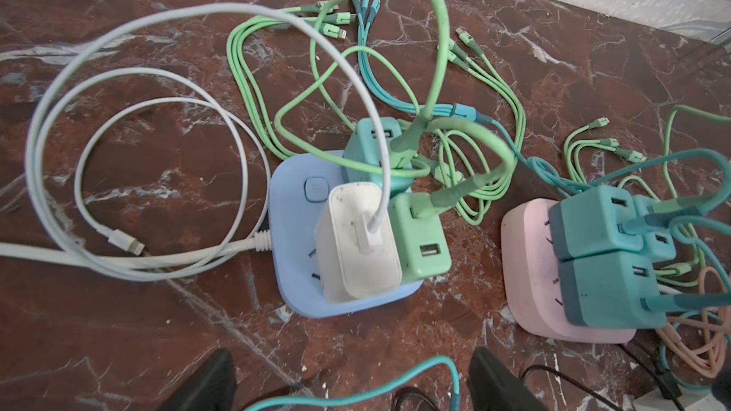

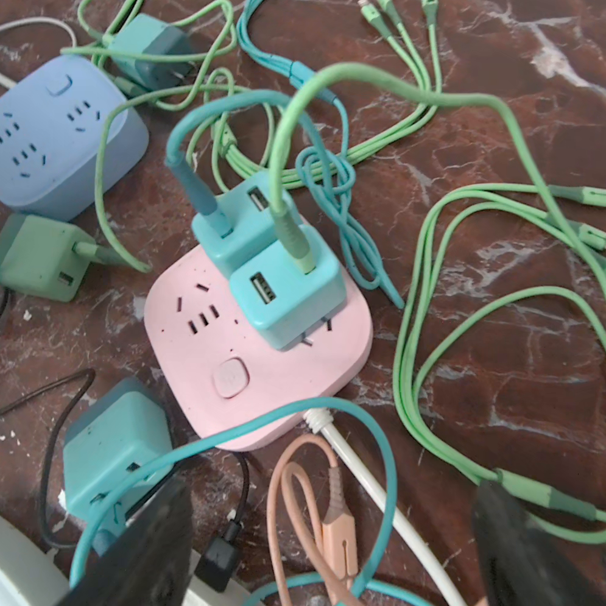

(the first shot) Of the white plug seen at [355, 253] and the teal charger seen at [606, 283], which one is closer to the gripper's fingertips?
The white plug
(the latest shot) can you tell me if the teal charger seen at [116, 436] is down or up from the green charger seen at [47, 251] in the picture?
Down
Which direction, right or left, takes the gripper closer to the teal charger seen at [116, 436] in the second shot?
Left
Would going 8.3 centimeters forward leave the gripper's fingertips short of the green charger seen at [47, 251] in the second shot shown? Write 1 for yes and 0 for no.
1
